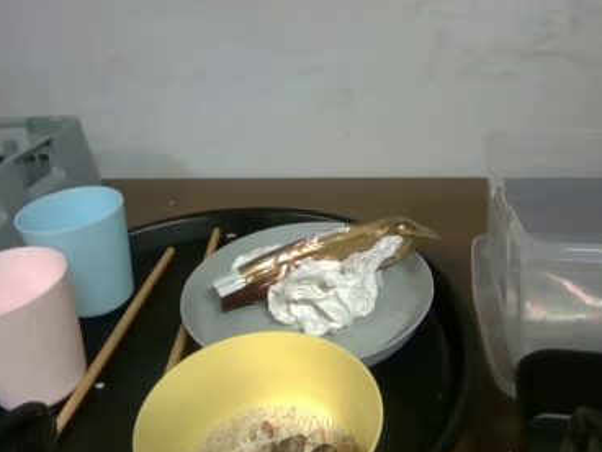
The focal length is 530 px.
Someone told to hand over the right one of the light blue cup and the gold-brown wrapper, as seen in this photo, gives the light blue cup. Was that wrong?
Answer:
Yes.
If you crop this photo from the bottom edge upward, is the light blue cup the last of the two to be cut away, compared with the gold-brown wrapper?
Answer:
Yes.
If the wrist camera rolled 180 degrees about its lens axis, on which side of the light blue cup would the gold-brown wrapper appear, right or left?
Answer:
Left.
